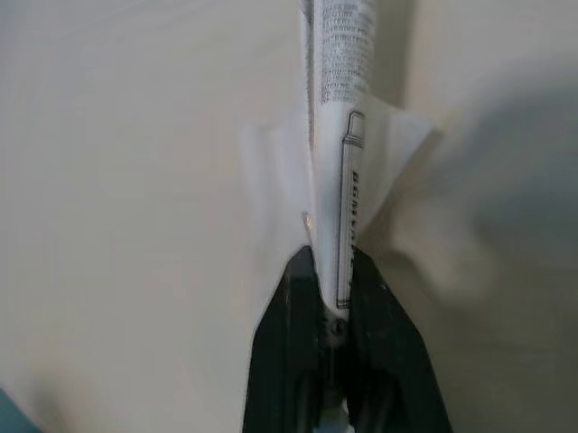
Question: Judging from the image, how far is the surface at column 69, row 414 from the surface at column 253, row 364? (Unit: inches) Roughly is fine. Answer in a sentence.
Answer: The surface at column 253, row 364 lies at a distance from the surface at column 69, row 414 of about 7 inches.

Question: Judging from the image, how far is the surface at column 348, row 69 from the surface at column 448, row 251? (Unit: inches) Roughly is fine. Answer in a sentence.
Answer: The surface at column 448, row 251 lies at a distance from the surface at column 348, row 69 of about 2 inches.

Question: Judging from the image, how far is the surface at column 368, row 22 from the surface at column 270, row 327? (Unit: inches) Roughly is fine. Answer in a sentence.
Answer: The surface at column 270, row 327 lies at a distance from the surface at column 368, row 22 of about 3 inches.

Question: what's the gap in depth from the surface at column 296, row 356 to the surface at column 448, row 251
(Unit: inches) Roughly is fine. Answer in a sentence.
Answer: The difference in camera distance, the surface at column 448, row 251 minus the surface at column 296, row 356, is 1 inch.

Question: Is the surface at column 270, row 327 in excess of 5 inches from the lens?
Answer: No

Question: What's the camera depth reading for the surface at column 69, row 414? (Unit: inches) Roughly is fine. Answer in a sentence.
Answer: From the viewpoint of this photo, the surface at column 69, row 414 is 7 inches away.

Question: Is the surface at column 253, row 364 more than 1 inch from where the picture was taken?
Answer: Yes

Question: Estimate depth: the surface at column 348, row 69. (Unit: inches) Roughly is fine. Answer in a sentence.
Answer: As far as I can tell, the surface at column 348, row 69 is 3 inches from the camera.

